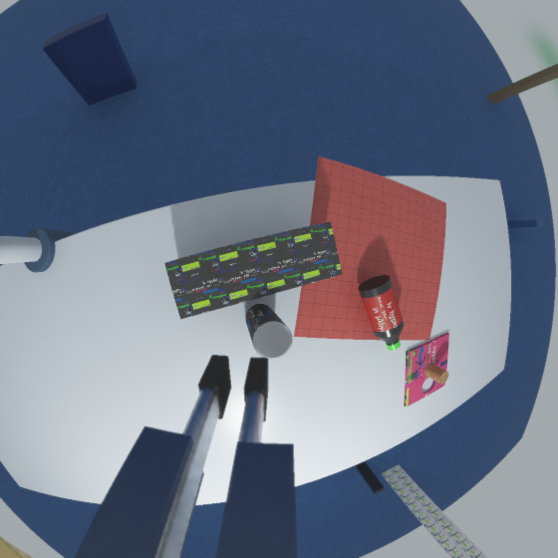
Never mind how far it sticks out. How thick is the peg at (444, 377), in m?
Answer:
0.035
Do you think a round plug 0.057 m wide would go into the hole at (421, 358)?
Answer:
No
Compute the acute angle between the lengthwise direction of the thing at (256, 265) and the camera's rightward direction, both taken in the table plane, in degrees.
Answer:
14
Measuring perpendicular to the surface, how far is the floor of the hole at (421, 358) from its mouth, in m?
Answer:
0.004
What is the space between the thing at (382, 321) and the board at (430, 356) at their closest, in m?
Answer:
0.070
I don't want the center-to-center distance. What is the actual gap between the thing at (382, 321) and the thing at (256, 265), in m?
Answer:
0.081
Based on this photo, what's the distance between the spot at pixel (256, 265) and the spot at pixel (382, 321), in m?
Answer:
0.263
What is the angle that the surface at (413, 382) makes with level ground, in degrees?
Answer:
1
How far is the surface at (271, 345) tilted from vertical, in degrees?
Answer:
90
